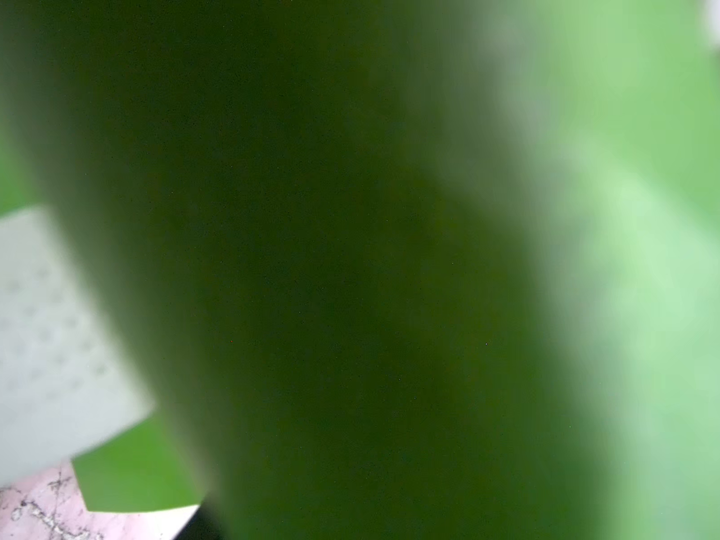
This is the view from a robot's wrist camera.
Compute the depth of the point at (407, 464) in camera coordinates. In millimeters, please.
77 mm

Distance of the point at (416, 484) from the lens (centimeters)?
7.5 cm

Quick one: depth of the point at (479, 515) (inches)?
2.4 in

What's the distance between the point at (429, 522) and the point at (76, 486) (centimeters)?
20.0 cm

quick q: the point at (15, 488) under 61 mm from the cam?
no

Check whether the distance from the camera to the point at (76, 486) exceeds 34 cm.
no

